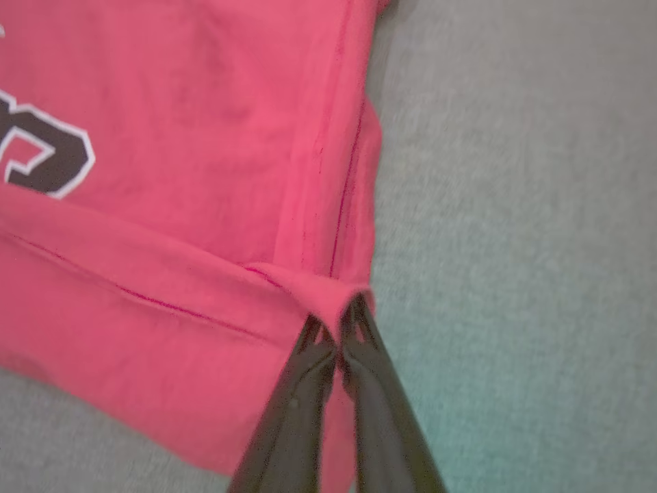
I'd like the distance from the camera to pixel [554, 236]. Measure in millimetres.
Answer: 140 millimeters
Tell me the distance between pixel [222, 98] and the red cloth at [170, 178]. Measure in millimetres.
Answer: 43 millimeters
From the camera, how far is the red cloth at [170, 178]? Measure in millimetres.
Answer: 143 millimeters
Depth estimate for pixel [159, 127], please. Measure in millimetres.
Answer: 150 millimeters
What distance is pixel [174, 85] from the camera at? Measure in millimetres.
Answer: 155 millimeters
